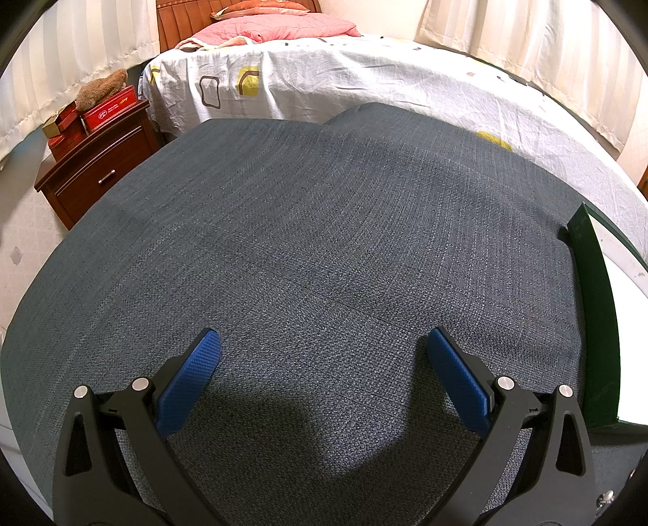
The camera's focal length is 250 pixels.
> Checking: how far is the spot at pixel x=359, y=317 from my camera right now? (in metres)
0.115
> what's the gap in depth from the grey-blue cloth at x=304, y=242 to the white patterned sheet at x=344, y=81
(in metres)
0.247
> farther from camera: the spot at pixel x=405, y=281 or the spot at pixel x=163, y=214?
spot at pixel x=163, y=214
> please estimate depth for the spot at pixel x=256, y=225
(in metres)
0.150
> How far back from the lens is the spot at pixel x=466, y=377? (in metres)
0.071
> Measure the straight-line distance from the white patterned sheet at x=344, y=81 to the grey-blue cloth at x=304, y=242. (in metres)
0.419
